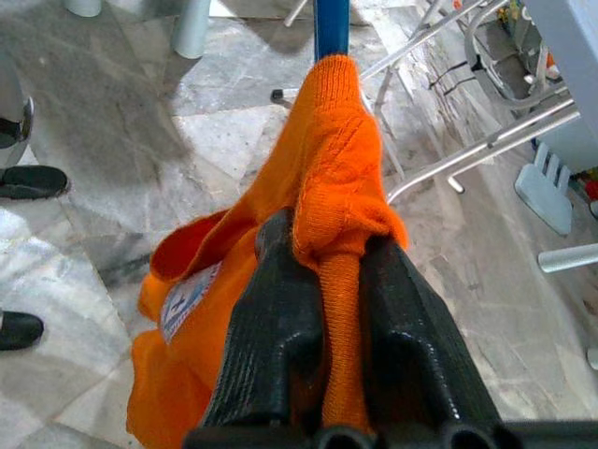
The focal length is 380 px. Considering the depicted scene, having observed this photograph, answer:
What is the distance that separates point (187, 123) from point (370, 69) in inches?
20.40

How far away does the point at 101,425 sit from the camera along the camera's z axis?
695 mm

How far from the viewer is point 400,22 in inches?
57.02

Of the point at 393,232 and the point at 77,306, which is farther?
the point at 77,306

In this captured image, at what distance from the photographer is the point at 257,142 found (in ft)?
3.35

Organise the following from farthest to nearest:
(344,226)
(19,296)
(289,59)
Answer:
(289,59) > (19,296) > (344,226)

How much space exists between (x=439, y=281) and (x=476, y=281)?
174 mm

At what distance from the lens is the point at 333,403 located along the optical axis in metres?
0.06

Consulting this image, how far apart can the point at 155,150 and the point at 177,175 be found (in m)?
0.08

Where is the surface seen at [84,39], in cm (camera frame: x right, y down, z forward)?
(-50.2, -42.9, 89.4)

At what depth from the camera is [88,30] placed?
0.90m

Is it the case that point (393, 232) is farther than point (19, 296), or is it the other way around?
point (19, 296)

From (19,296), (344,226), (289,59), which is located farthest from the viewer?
(289,59)

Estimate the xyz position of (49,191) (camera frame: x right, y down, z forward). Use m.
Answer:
(-0.489, -0.059, 0.746)

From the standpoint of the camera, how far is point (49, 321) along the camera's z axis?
2.315ft

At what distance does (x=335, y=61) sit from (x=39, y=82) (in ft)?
3.19

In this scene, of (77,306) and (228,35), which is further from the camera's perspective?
(228,35)

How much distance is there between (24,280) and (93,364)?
0.20 m

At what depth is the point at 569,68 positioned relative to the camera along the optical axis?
47.2 centimetres

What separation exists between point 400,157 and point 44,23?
102.0 centimetres

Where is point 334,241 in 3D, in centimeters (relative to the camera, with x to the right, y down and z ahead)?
(0.6, 0.4, 6.7)

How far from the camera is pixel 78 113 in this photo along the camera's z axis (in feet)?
2.76

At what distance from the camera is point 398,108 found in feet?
4.30
